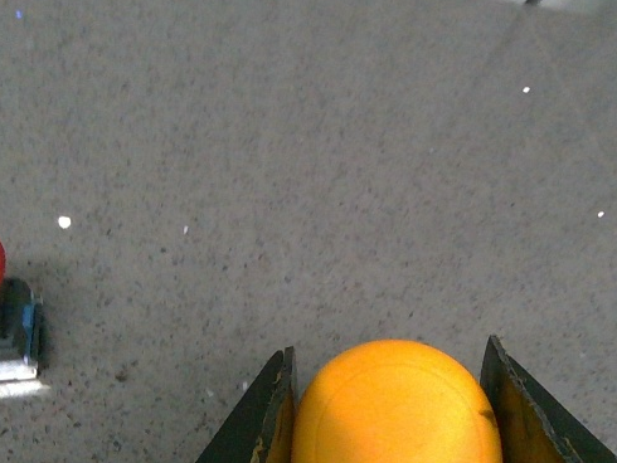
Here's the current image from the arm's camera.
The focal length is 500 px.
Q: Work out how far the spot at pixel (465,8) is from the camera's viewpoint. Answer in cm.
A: 47.5
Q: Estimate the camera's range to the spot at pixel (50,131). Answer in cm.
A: 27.3
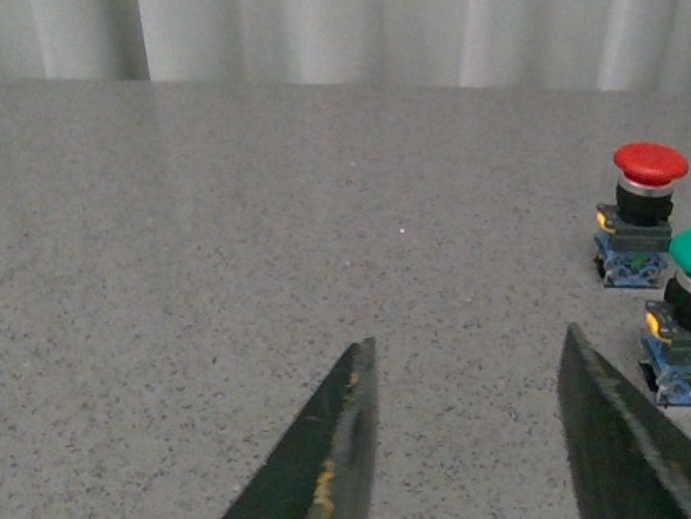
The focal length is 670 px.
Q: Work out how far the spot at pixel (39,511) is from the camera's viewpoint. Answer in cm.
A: 26.2
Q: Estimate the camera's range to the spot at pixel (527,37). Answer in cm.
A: 63.9
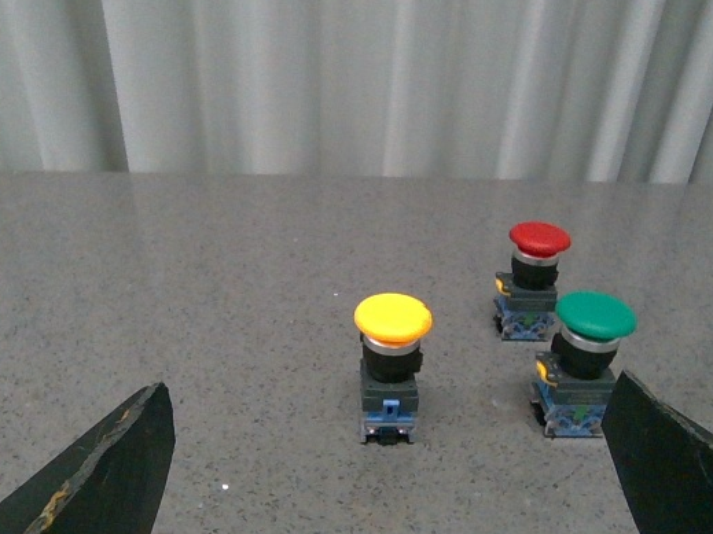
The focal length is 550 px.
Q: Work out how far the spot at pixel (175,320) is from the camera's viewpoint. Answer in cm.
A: 38.6
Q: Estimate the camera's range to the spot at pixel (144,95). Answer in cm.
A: 63.6
